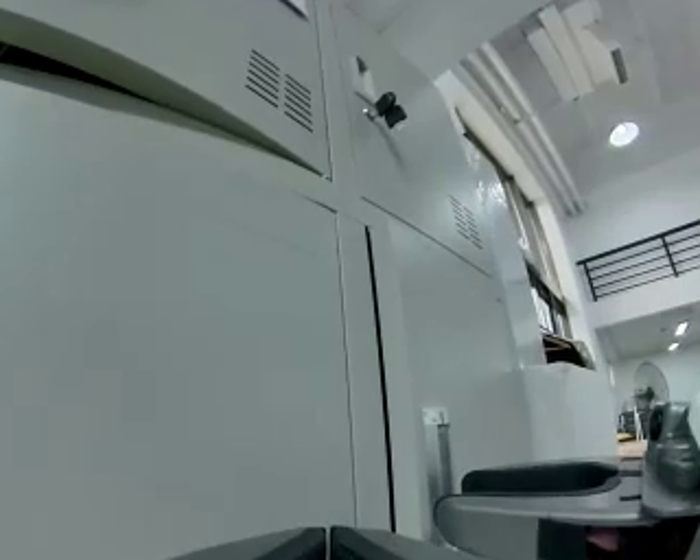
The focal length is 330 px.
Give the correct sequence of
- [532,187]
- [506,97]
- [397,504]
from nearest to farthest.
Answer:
[397,504], [506,97], [532,187]

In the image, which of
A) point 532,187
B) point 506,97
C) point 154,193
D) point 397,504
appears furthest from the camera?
point 532,187

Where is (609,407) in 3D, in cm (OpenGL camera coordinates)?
(59.0, -25.2, -60.7)

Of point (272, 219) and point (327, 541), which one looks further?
point (272, 219)

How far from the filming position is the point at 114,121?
0.155m

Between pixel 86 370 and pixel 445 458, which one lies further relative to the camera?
pixel 445 458

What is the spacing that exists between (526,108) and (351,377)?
5420mm

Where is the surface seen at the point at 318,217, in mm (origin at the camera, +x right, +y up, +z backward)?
(-22, 44, -236)

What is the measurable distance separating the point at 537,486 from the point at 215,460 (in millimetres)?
186

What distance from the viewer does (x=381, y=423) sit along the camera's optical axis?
201 mm

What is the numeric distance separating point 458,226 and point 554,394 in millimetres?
254

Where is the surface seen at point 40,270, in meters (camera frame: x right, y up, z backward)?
(-0.121, 0.011, -0.104)

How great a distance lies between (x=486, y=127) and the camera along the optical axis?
4401 millimetres

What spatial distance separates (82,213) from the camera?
12.5 cm

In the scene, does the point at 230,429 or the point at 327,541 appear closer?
the point at 327,541

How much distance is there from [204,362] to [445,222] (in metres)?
0.332

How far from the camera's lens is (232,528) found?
4.36 inches

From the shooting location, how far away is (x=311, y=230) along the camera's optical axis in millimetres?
225

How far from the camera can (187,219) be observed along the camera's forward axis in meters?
0.162

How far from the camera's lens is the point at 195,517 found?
0.103m

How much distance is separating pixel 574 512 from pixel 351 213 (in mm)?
237

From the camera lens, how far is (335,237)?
241 millimetres

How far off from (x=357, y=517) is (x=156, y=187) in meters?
0.213
